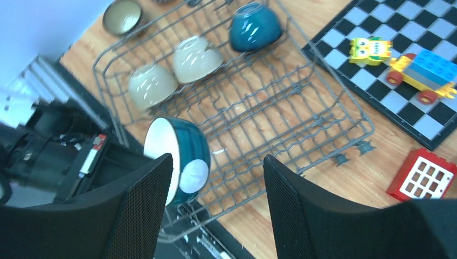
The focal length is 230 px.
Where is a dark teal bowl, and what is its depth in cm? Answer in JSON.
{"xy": [175, 137], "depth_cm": 26.3}
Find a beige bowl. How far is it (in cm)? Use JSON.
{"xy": [123, 20], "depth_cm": 59.3}
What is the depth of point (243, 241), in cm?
46.2
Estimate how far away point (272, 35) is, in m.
0.472
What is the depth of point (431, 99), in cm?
41.6
